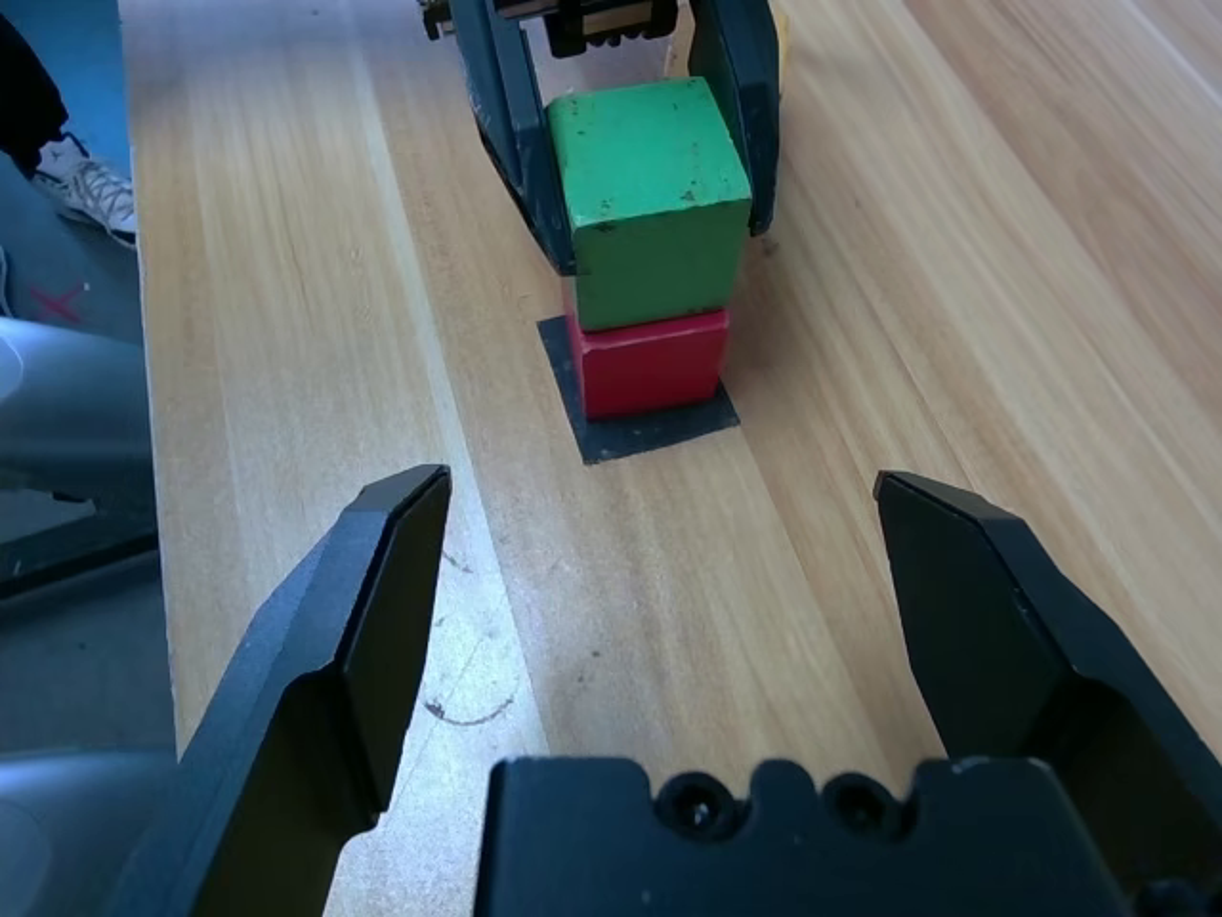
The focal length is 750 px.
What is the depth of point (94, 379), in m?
0.41
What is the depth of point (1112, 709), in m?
0.08
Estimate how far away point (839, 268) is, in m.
0.26
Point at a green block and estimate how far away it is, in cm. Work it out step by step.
Location: (652, 170)
Edge pixels: (639, 87), (673, 315)
Span in the image = sqrt((673 - 639)^2 + (315 - 87)^2) = 231 px
True span ≈ 5.6 cm
Depth = focal length * true span / span in the image = 750 * 5.6 / 231 = 18.2 cm
